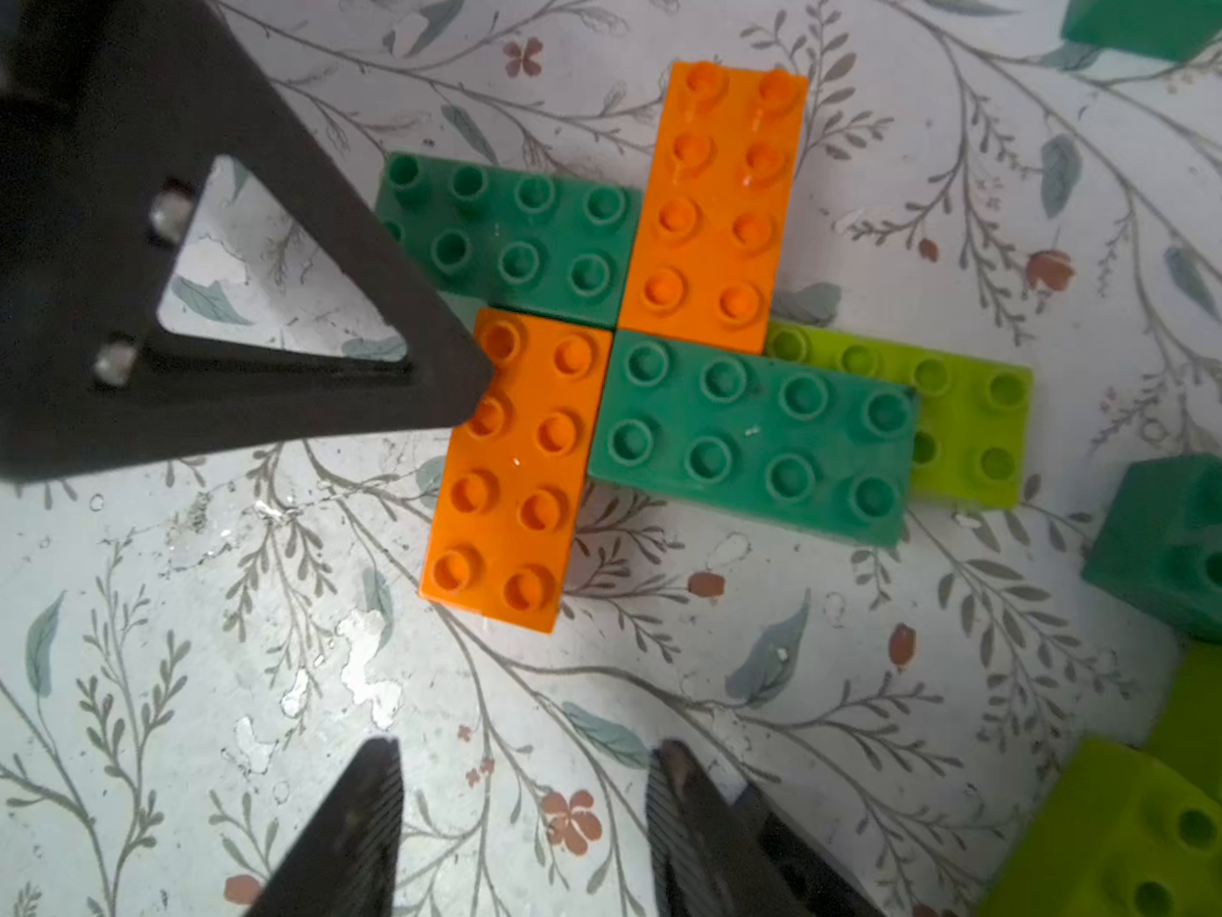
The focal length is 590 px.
The direction the lime brick located at 977,396 must move sideways to be horizontally centred in the image is left.
To reach the green brick located at 767,440, the lime brick located at 977,396 would have to move horizontally in the image, toward the left.
In this photo, the way the lime brick located at 977,396 must go, left or right, to reach the orange brick located at 719,184 is left.
Along the image's vertical axis, the green brick located at 767,440 is displaced from the orange brick located at 719,184 in this direction: down.
